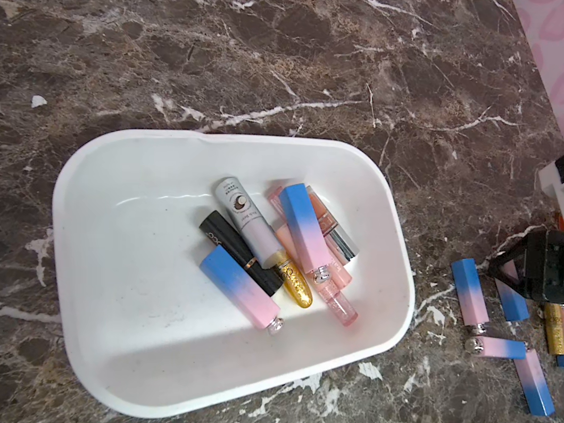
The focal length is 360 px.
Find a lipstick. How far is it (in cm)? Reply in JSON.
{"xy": [221, 269], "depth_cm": 27.6}
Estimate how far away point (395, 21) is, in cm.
48.3
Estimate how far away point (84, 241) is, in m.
0.244
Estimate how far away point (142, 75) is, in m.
0.307
